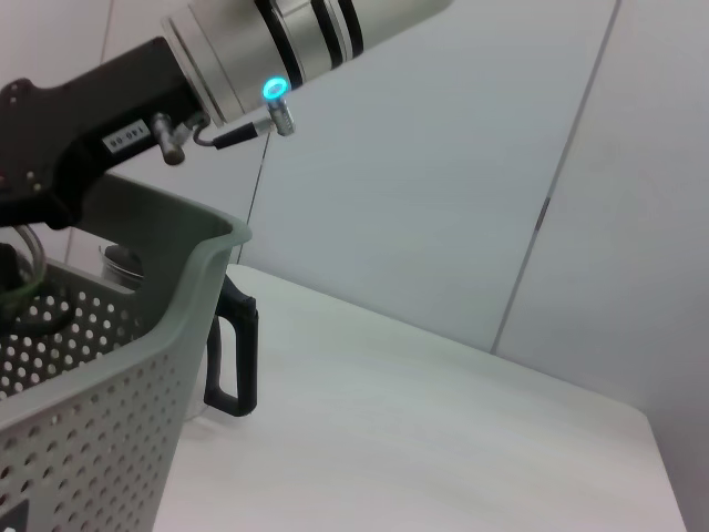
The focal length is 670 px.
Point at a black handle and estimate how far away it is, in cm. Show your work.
Location: (235, 307)
Opposite edges: (230, 414), (233, 284)
Span in pixels = √((233 - 230)² + (414 - 284)²) = 130 px
True span ≈ 10.1 cm
Distance from the camera = focal length · true span / span in pixels = 670 · 10.1 / 130 = 52.1 cm
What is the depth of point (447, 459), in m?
0.592
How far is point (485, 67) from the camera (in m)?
0.859
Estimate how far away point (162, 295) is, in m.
0.376
